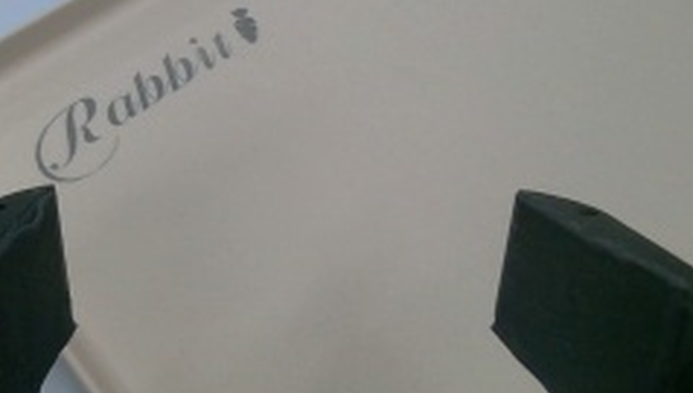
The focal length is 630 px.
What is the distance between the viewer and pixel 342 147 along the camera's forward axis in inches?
8.55

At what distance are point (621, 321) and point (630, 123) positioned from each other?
16.0 cm

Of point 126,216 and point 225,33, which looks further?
point 225,33

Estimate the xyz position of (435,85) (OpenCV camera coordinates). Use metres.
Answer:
(0.030, -0.039, 0.236)

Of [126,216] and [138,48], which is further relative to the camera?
[138,48]

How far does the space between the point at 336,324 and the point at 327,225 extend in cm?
3.3

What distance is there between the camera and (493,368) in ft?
0.583

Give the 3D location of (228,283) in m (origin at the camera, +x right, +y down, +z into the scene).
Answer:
(-0.035, 0.026, 0.185)

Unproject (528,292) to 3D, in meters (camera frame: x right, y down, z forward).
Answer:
(0.028, 0.016, 0.106)

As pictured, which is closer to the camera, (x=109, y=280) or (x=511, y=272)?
(x=511, y=272)

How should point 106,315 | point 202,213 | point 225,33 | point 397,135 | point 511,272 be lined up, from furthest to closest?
point 225,33 > point 397,135 > point 202,213 > point 106,315 > point 511,272

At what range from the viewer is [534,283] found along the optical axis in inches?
4.11

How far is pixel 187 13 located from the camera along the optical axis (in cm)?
25.0

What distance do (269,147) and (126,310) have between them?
0.073m

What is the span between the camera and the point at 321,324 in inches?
7.09

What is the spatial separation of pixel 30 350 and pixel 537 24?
22.4 cm

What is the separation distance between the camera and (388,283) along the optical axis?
0.189 m

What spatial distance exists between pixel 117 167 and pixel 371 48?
104mm

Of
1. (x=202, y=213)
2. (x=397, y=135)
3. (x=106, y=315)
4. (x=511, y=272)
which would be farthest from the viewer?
(x=397, y=135)

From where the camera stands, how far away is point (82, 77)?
0.748 feet

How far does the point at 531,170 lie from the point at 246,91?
3.94 inches

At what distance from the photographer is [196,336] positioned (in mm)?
174

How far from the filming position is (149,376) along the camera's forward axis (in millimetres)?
166
